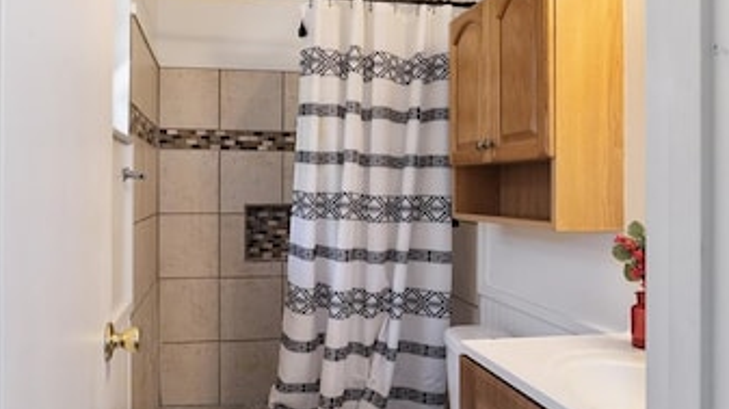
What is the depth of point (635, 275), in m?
1.279
